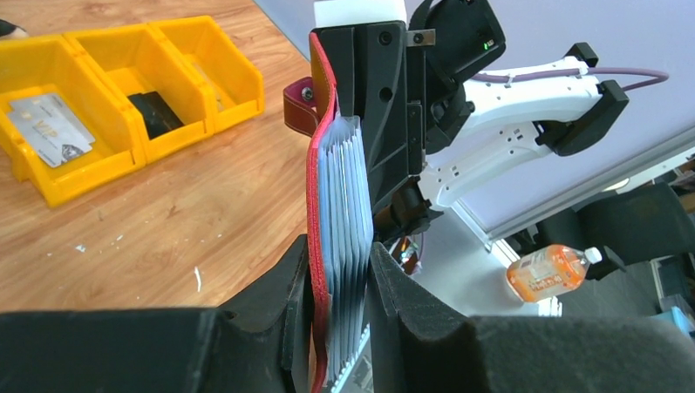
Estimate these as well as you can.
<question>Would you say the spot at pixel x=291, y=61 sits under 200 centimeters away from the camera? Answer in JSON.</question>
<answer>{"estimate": true}</answer>
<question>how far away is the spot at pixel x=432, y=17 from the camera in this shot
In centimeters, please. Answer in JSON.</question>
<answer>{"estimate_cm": 29.6}</answer>
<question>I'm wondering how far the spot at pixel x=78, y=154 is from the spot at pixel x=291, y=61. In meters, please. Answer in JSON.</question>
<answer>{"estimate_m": 0.498}</answer>
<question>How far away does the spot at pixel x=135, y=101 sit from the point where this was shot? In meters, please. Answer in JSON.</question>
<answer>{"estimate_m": 0.553}</answer>
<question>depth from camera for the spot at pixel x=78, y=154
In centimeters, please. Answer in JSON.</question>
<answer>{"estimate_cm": 46.9}</answer>
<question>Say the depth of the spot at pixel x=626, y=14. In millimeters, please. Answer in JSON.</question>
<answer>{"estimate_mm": 638}</answer>
